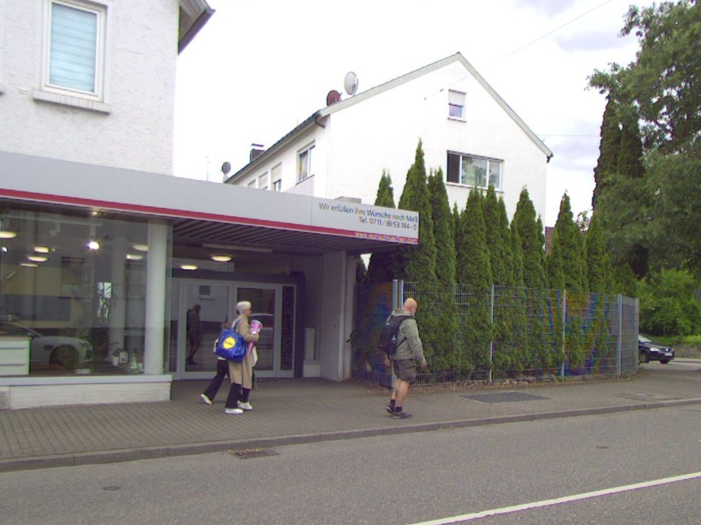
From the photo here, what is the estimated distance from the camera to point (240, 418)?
883cm

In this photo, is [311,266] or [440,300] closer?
[440,300]

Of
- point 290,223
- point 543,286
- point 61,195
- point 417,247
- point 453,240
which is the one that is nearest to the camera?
point 61,195

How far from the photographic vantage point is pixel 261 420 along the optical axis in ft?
28.7

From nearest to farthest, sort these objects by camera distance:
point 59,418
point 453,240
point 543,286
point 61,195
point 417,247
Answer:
point 59,418, point 61,195, point 417,247, point 453,240, point 543,286

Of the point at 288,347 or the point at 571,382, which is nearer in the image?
the point at 571,382

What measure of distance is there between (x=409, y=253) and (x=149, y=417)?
6456 millimetres

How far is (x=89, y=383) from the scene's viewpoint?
9.77m

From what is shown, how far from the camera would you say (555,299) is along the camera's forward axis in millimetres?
15380

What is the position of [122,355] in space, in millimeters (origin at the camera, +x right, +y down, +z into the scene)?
(-4301, 1698, 12194)

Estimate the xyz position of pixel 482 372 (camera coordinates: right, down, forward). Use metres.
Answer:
(2.93, 2.37, 14.13)

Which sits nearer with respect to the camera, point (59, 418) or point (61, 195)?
point (59, 418)

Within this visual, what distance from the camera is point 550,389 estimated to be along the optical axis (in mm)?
12752

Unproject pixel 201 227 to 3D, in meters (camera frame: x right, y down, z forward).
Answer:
(-2.75, -0.61, 12.13)

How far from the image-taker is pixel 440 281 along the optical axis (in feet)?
44.1

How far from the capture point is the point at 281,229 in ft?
39.6

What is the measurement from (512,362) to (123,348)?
8.30 m

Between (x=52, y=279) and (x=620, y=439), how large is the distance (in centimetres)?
1507

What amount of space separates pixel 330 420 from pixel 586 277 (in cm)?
1013

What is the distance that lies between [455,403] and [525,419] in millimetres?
1323

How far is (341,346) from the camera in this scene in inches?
568

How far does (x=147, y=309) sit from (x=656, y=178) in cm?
1437

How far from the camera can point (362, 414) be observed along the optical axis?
9.53m
